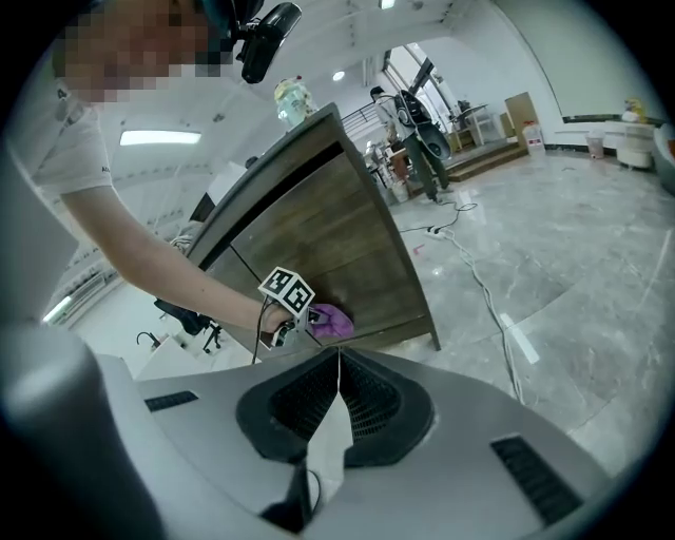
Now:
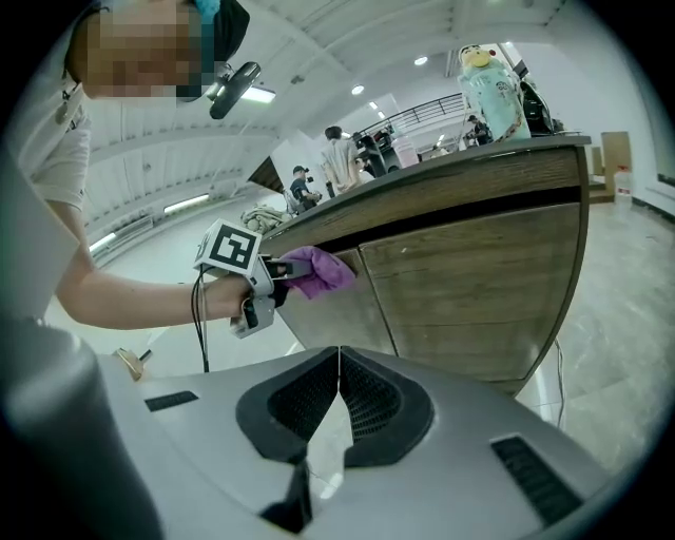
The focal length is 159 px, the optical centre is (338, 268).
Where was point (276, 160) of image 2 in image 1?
[213, 195]
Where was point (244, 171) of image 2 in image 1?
[184, 211]
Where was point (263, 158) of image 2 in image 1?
[200, 196]
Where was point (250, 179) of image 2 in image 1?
[192, 218]
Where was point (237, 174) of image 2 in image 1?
[178, 216]
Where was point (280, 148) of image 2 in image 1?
[214, 183]
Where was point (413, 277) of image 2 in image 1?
[264, 253]
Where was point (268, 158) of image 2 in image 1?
[205, 195]
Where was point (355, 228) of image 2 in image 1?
[223, 232]
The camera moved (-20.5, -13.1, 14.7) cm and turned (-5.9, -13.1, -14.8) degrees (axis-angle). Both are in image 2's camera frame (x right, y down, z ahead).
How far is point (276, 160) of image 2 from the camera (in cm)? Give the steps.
Same point in image 1: (213, 195)
Lens distortion: too large to triangulate
Depth ≈ 321.4 cm
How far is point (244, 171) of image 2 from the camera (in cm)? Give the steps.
Same point in image 1: (184, 211)
Lens distortion: too large to triangulate
Depth ≈ 357.1 cm
